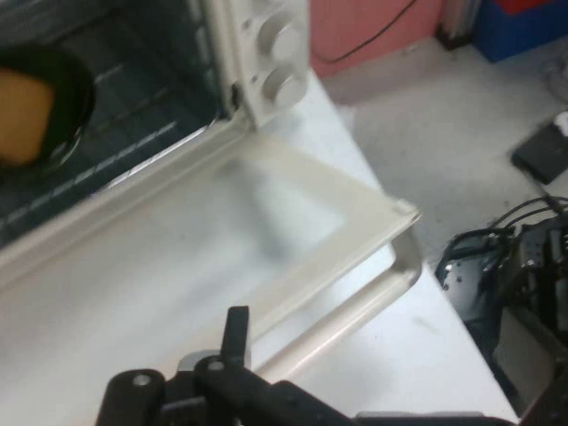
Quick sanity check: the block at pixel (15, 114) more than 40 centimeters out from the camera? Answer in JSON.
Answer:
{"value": true}
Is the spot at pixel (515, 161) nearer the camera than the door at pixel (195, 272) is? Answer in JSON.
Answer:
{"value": false}
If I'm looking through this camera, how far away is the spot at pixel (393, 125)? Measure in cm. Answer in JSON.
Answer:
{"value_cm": 130.7}
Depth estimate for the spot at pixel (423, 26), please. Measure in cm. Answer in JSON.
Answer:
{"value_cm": 139.2}
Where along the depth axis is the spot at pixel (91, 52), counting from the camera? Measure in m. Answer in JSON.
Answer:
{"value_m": 0.648}
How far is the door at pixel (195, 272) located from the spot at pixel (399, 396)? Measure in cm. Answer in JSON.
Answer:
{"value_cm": 21.6}
